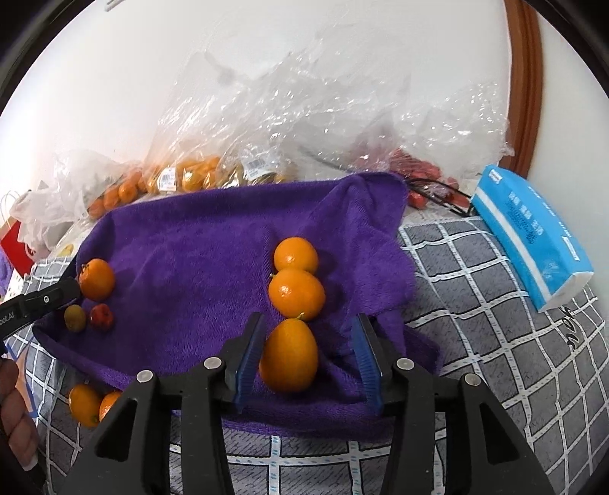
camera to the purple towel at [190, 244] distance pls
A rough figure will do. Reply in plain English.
Estimated at 22 cm.
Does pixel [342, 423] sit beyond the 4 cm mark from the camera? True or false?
True
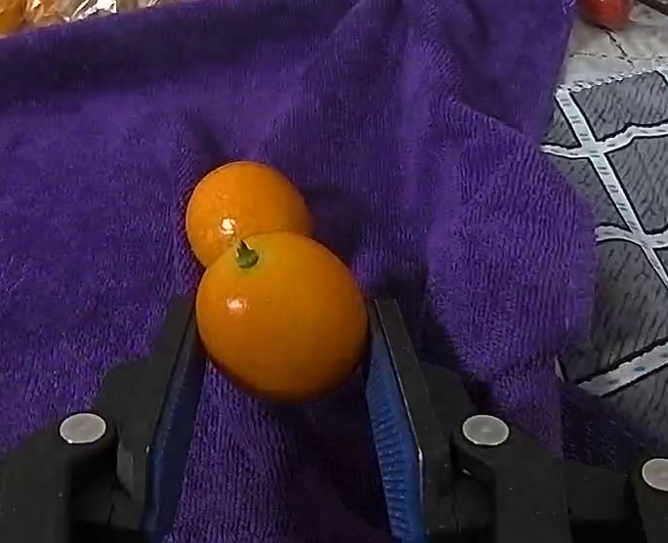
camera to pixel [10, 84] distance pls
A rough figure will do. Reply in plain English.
Estimated at 22 cm.
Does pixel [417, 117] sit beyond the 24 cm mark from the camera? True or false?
False
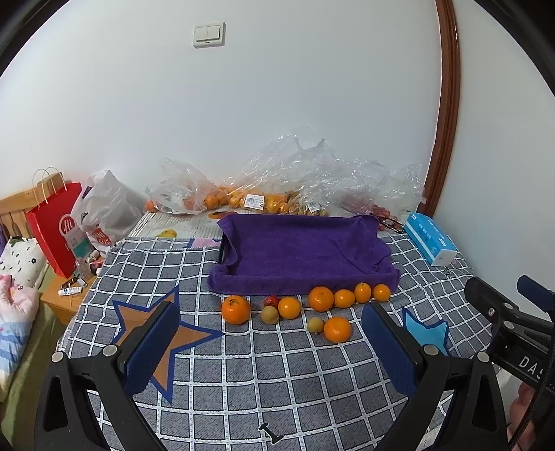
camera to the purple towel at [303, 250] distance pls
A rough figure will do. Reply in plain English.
Estimated at 46 cm.
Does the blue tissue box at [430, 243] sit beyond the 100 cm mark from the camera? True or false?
False
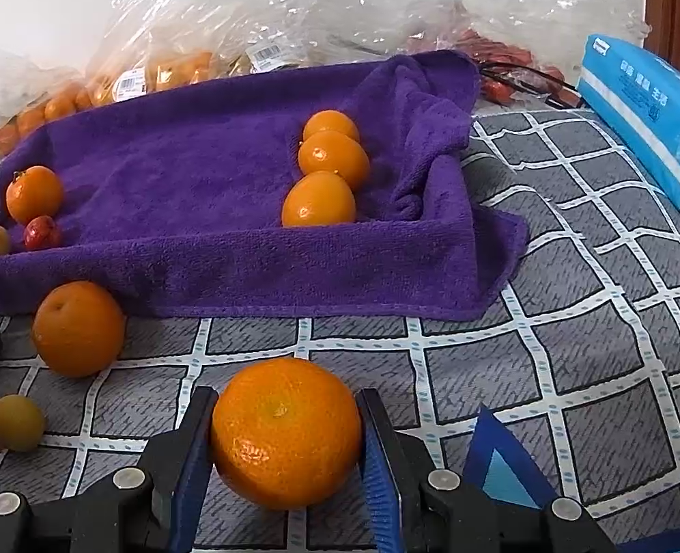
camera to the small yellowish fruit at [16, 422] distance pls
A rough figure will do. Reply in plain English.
Estimated at 12 cm.
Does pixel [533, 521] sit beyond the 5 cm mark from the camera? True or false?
True
